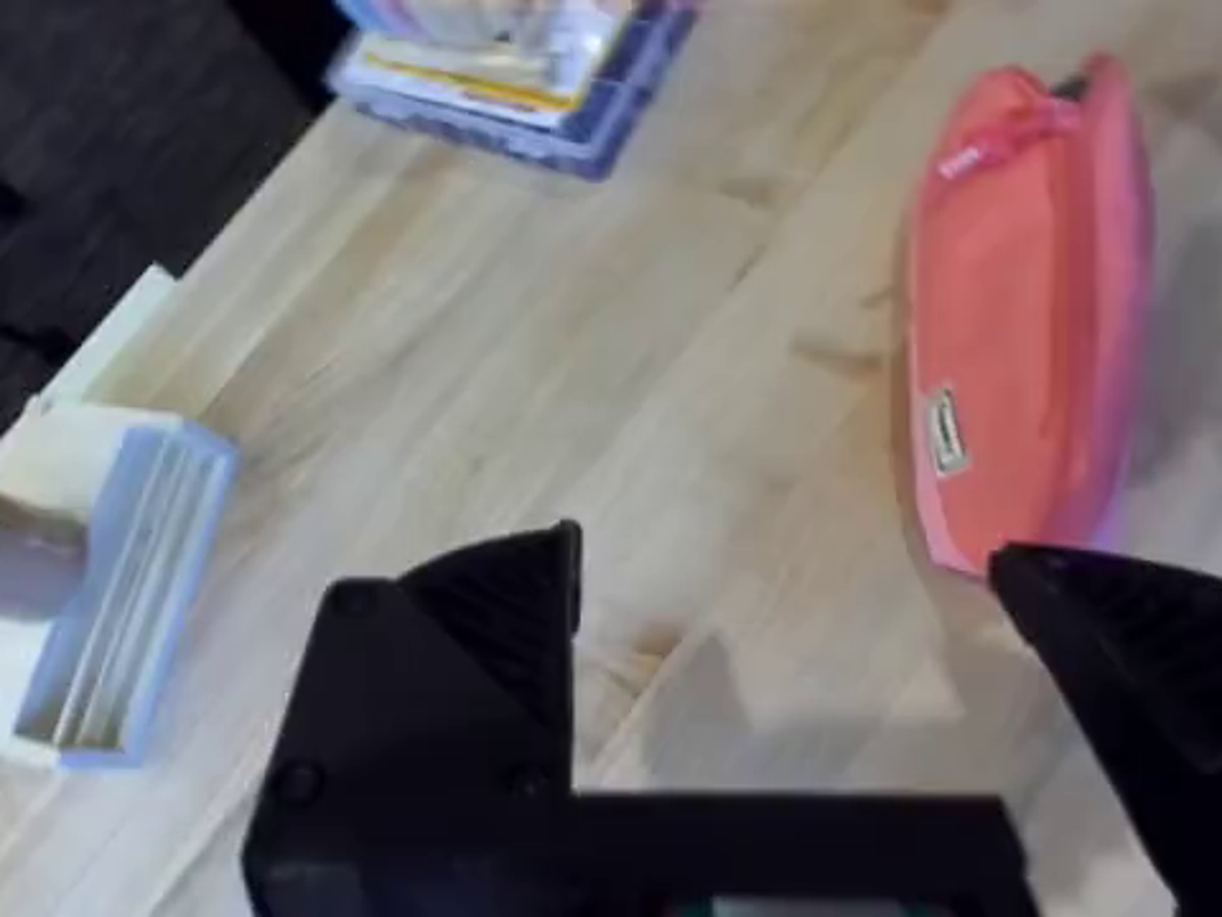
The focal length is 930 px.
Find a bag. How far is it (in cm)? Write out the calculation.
Position in the image: (1029, 240)
Edges: (912, 315), (1139, 315)
Span in pixels = 1139 - 912 = 227 px
True span ≈ 9.6 cm
Depth = focal length × true span / span in pixels = 930 × 9.6 / 227 = 39.3 cm
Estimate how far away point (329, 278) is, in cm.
55.6
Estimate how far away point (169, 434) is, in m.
0.511
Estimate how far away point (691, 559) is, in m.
0.443
